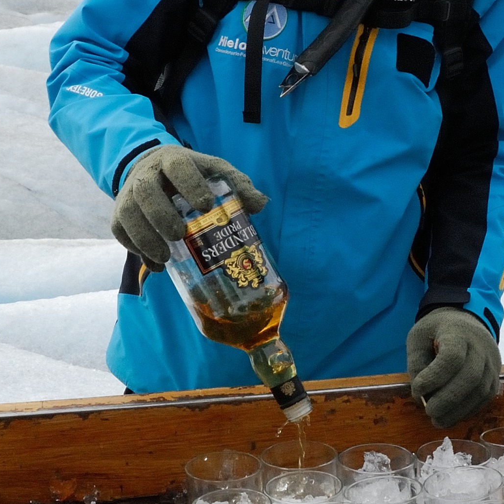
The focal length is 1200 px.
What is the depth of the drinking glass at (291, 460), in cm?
170.7
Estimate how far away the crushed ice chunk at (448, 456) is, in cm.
174.1
